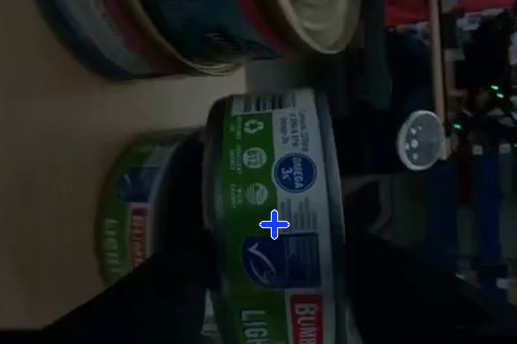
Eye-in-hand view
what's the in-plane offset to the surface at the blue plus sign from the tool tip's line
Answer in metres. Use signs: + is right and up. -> [-0.002, +0.010]
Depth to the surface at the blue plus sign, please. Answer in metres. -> 0.095
